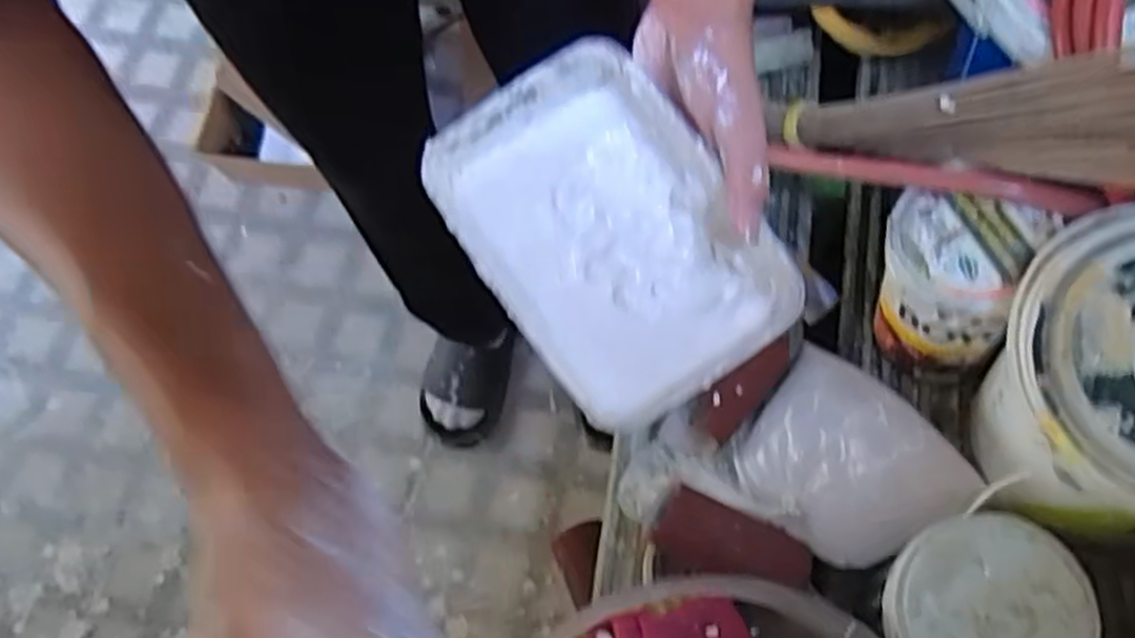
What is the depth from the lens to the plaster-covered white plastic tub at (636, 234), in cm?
39.4
